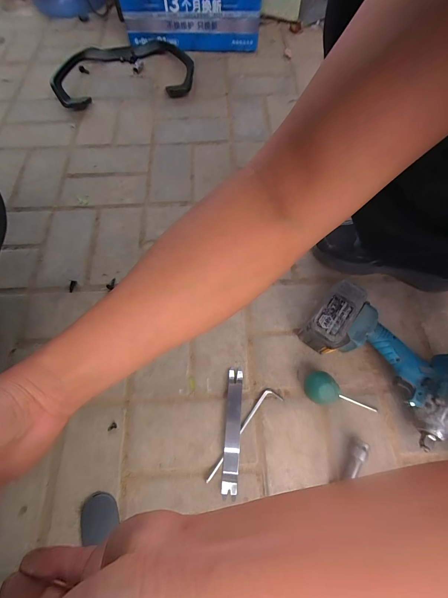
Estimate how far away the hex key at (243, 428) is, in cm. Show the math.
Edges: (281, 396), (205, 481)
Real size: about 17.1 cm
Apparent size = sqrt((281 - 205)^2 + (481 - 396)^2) = 114 px
Focal length: about 270 px
Distance = focal length * real size / apparent size = 270 * 17.1 / 114 = 40.5 cm
